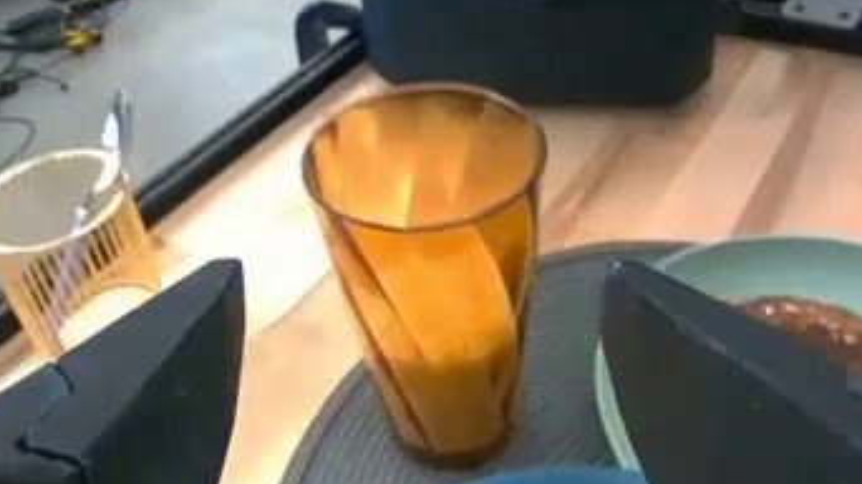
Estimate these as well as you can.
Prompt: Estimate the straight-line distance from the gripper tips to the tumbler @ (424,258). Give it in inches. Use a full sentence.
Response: The separation between the fingertips and the tumbler @ (424,258) measures 6.7 in.

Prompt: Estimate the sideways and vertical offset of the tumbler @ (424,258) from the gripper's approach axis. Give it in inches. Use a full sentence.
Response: The in-plane displacement from the gripper axis to the tumbler @ (424,258) amounts to 0.6 in to the right and 2.9 in down.

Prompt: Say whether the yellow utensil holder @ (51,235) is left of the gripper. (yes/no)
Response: yes

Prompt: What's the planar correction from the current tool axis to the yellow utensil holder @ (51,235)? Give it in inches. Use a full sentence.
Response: The alignment correction needed for the yellow utensil holder @ (51,235) in the tool frame is 6.3 in to the left and 4.9 in down.

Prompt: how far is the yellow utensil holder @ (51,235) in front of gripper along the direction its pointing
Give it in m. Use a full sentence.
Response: To be level with the yellow utensil holder @ (51,235), the gripper must still advance 0.273 m.

